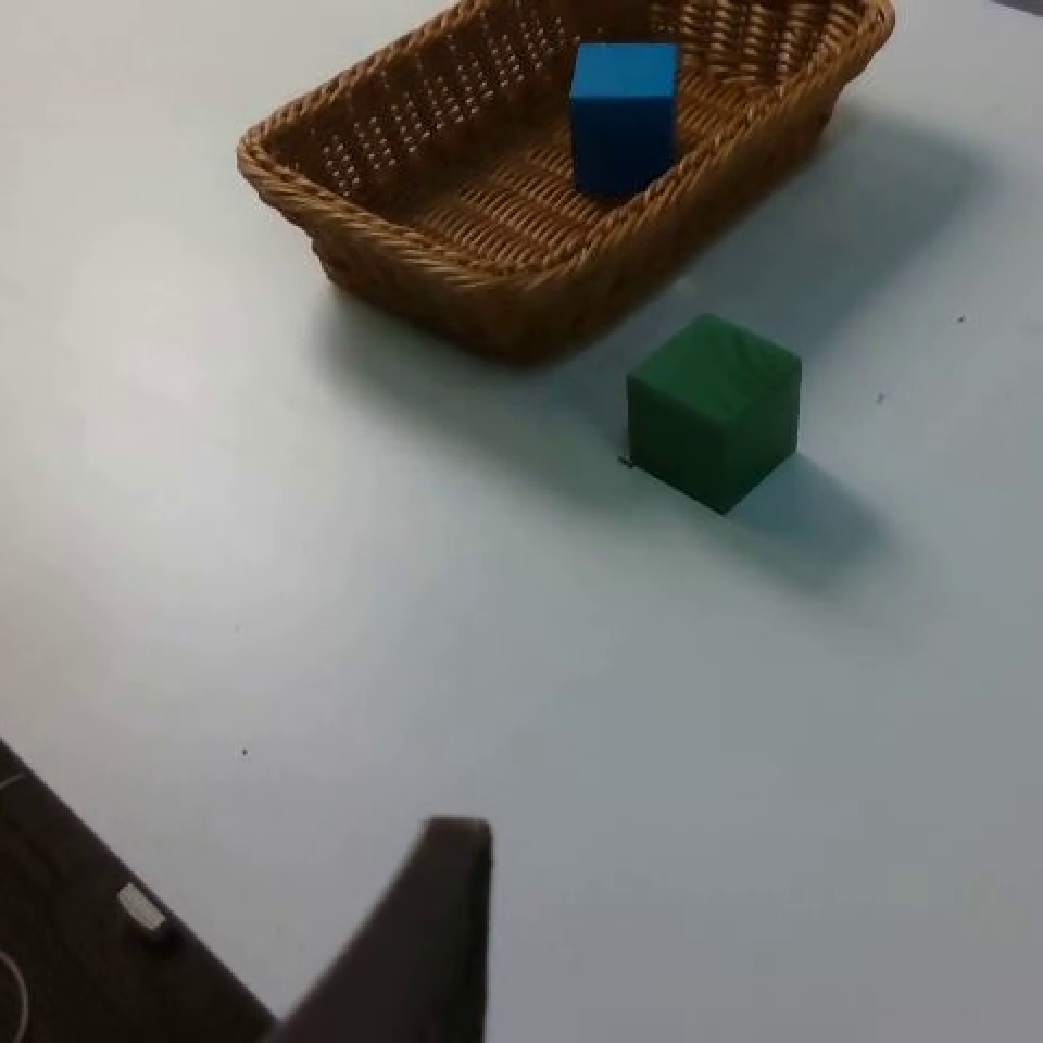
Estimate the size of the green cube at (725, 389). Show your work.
Actual size ~ 6.7 cm
Opposite edges: (672, 483), (756, 336)
Size in pixels = sqrt((756 - 672)**2 + (483 - 336)**2) = 169 px
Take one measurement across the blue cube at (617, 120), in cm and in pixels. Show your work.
Actual size ~ 4.8 cm
Opposite edges: (572, 120), (674, 120)
Size in pixels = 674 - 572 = 102 px
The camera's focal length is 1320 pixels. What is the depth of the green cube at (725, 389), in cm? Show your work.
Distance = focal length * actual size / size in pixels = 1320 * 6.7 / 169 = 52.3 cm
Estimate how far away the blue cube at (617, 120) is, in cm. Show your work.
Distance = focal length * actual size / size in pixels = 1320 * 4.8 / 102 = 62.1 cm
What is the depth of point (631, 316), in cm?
62.0
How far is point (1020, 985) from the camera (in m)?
0.398
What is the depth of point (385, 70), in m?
0.658
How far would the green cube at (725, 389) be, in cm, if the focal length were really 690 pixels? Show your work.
Distance = focal length * actual size / size in pixels = 690 * 6.7 / 169 = 27.4 cm
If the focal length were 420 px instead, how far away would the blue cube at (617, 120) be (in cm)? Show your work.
Distance = focal length * actual size / size in pixels = 420 * 4.8 / 102 = 19.8 cm
